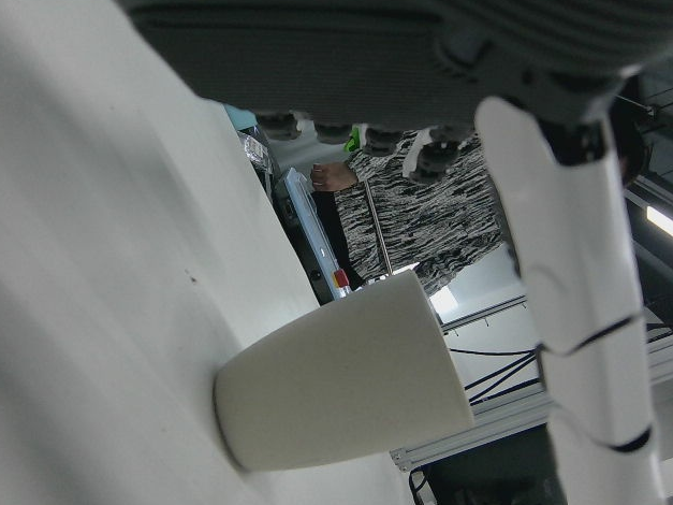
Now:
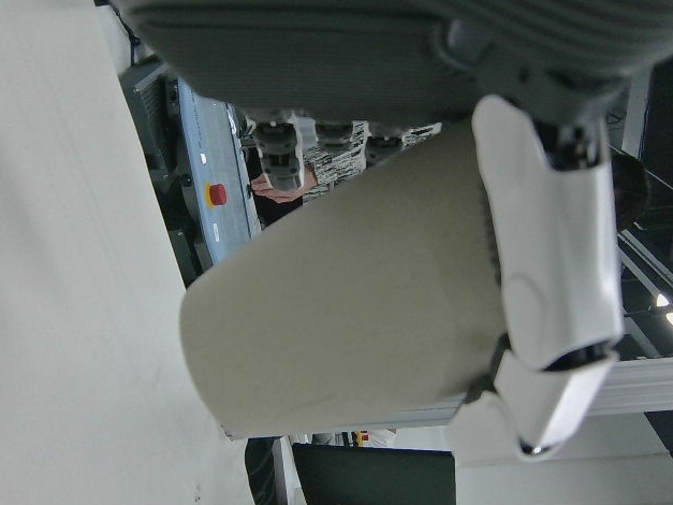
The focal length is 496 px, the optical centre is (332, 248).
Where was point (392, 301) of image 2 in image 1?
out of view
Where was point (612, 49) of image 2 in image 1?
on the gripper
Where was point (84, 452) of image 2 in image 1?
out of view
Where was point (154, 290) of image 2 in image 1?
hidden
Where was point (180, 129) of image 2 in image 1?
[303, 235]
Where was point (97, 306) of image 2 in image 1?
hidden
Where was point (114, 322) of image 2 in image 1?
hidden
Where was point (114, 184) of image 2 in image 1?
hidden
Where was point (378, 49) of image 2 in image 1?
on the gripper
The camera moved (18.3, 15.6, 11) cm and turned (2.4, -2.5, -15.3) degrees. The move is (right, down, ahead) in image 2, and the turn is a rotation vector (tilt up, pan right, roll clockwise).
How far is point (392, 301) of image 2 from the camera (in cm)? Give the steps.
Match in image 1: out of view, so can't triangulate
Depth by eye ≈ 10.8 cm
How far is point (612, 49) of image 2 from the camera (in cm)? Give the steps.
Match in image 1: it moves with the camera, so can't triangulate
Depth by eye ≈ 6.0 cm
